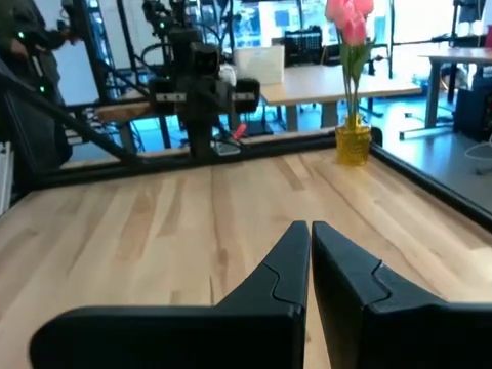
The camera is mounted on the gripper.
**If an object sitting exactly at the photo's centre swapped places with the yellow vase, which way would the yellow vase move, right or left?**
left

**If you stood opposite the camera facing the lens, which side is the yellow vase on, right or left?**
left

